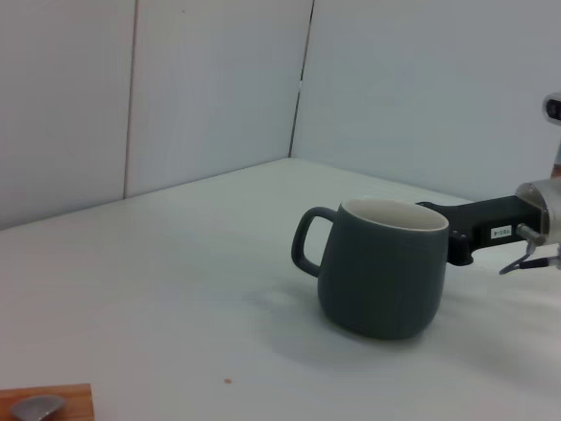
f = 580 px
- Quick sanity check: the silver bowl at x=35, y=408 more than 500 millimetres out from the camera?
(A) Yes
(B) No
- B
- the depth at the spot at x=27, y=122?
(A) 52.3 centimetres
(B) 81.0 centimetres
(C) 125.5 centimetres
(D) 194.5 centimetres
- A
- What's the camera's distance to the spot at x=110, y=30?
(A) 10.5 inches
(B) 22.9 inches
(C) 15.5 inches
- B
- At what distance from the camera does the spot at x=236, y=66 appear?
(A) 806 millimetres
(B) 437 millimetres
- A
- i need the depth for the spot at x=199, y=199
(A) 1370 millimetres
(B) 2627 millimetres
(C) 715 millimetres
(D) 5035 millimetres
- C
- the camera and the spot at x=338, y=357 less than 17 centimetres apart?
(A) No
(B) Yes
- A
